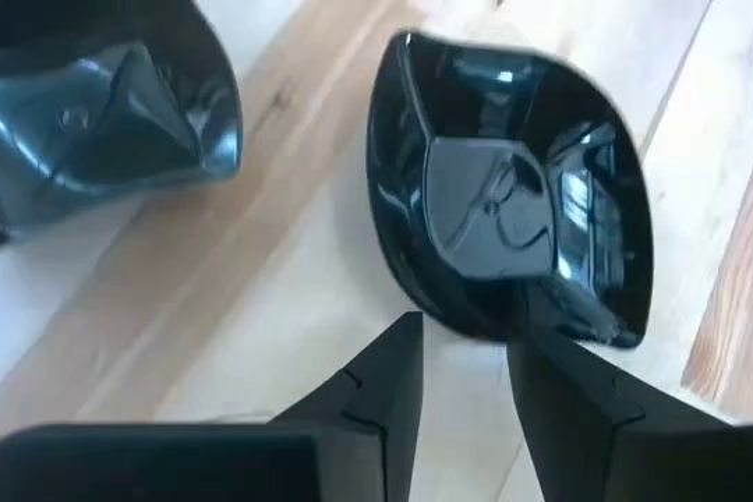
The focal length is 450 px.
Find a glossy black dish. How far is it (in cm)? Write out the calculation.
Location: (511, 200)
Edges: (502, 340), (518, 51)
Apparent size = √((518 - 502)² + (340 - 51)²) = 289 px
Actual size ≈ 8.0 cm
Distance from the camera = focal length × actual size / apparent size = 450 × 8.0 / 289 = 12.5 cm
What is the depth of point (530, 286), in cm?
12.0
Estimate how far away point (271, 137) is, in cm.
14.4
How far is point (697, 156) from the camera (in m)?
0.178
